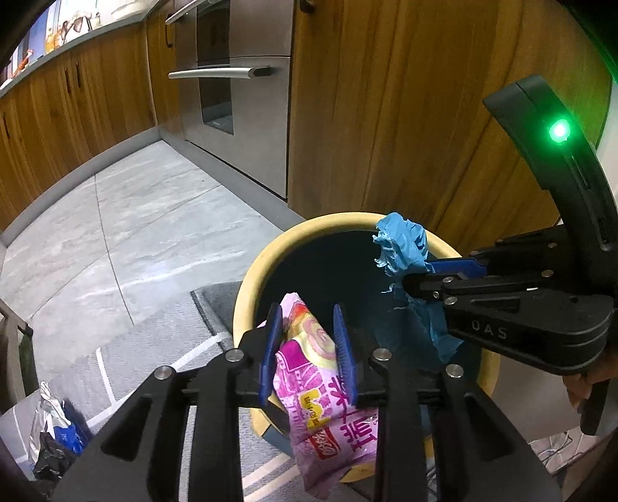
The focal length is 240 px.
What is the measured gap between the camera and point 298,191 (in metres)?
0.47

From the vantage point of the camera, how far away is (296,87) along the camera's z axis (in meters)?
0.32

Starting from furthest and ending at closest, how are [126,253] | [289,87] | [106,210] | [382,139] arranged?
[106,210]
[126,253]
[289,87]
[382,139]

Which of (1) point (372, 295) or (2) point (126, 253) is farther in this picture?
(2) point (126, 253)

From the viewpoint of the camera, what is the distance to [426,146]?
9.67 inches

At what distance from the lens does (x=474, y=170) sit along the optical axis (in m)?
0.21

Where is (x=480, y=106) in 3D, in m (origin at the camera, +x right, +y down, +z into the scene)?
(0.187, -0.158, 0.166)

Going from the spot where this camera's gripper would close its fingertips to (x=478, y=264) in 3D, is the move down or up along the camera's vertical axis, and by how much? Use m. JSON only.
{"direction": "up", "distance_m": 0.027}

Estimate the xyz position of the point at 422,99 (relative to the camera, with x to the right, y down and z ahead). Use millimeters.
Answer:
(137, -181, 212)

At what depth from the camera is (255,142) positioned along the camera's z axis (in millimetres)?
486

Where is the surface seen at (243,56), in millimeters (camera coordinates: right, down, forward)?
(-127, -402, 348)

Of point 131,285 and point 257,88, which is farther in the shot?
point 131,285

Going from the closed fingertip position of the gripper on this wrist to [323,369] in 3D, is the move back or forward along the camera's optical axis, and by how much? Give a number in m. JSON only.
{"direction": "back", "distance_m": 0.043}

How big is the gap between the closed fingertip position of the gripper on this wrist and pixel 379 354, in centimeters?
6.0

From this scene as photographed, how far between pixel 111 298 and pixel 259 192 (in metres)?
0.48

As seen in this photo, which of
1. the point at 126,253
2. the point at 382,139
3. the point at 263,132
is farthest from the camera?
the point at 126,253

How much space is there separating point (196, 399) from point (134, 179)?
1.07 meters

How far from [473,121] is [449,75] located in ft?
0.19

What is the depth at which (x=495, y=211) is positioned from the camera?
0.22 meters

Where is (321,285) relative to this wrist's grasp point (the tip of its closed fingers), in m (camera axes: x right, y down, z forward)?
(0.020, 0.006, 0.178)

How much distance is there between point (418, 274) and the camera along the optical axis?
0.15 meters

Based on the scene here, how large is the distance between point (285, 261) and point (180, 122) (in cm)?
85.9

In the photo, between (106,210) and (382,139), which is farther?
(106,210)

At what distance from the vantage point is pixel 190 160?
34.11 inches

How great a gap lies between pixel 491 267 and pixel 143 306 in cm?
60.1

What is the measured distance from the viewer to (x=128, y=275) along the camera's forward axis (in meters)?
0.49

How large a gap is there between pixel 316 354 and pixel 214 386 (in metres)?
0.05
